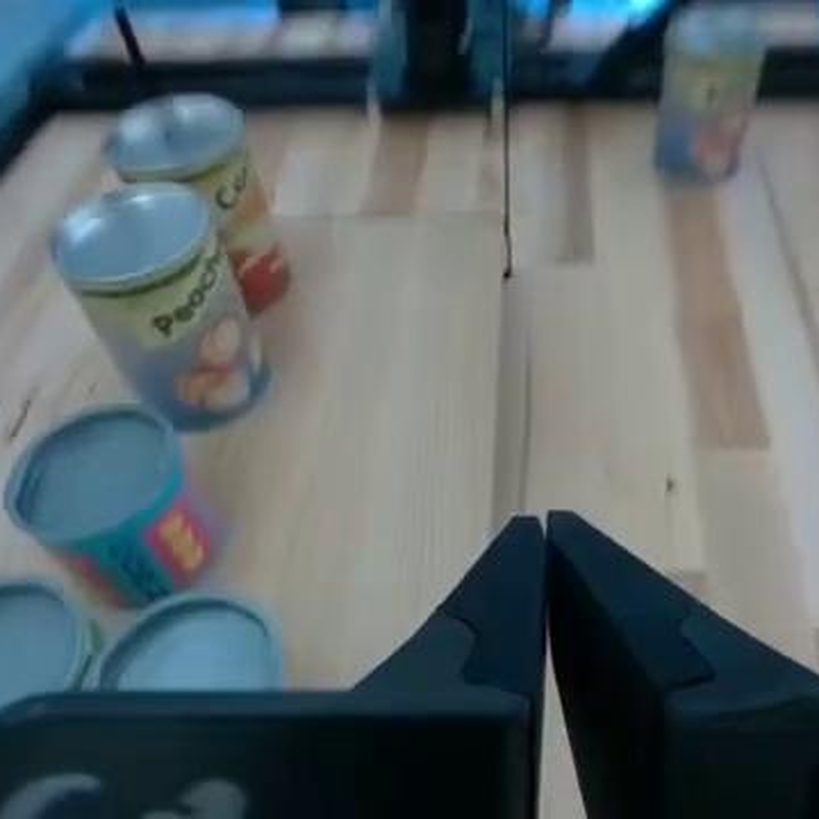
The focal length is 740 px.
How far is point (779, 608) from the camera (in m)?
0.339
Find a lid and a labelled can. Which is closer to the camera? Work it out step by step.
Lid: pixel (128, 237), depth: about 31.0 cm
Labelled can: pixel (178, 137), depth: about 35.6 cm
Depths: 31.0 < 35.6
Closer: lid
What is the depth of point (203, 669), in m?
0.231
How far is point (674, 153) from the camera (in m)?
0.546
